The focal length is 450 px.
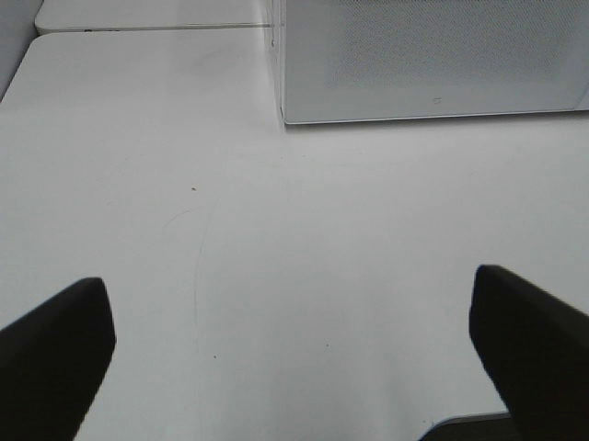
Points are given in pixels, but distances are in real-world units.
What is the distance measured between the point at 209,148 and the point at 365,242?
210mm

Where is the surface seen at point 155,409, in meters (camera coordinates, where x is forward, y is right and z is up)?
(0.335, -0.101, -0.153)

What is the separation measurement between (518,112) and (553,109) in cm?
4.1

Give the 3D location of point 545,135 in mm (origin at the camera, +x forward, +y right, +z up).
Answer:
(532, 293, 75)

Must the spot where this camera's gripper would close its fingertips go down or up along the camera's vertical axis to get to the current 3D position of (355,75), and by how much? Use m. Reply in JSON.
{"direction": "up", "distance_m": 0.164}

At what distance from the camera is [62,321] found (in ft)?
0.318

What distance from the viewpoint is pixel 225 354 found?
36.2 centimetres

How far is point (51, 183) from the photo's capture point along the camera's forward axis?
0.482 metres

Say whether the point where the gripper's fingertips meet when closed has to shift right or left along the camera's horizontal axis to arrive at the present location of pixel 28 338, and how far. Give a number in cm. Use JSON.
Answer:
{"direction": "left", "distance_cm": 5.0}

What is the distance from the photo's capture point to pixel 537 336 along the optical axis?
0.094m

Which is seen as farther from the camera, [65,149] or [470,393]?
[65,149]

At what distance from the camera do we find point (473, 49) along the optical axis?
0.469 m

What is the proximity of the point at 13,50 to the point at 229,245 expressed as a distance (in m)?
0.442

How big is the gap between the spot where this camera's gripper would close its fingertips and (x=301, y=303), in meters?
0.277

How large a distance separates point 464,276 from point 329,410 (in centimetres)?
17.0

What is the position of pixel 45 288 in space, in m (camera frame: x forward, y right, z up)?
(0.400, -0.216, -0.076)

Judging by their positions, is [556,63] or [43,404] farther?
[556,63]

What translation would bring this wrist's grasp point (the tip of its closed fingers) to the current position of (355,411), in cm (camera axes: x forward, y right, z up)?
(21.4, 4.6, -12.3)

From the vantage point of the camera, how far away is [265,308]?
0.388 m

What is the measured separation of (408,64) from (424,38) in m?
0.031

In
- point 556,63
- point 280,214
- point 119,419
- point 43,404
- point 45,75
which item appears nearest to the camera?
point 43,404

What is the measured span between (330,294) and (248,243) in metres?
0.093

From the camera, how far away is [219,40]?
2.192ft

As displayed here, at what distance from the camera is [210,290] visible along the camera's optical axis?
1.308 feet

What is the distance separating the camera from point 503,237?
43.7 cm

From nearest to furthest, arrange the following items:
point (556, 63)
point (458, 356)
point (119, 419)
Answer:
1. point (119, 419)
2. point (458, 356)
3. point (556, 63)

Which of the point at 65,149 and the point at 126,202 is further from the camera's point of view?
the point at 65,149
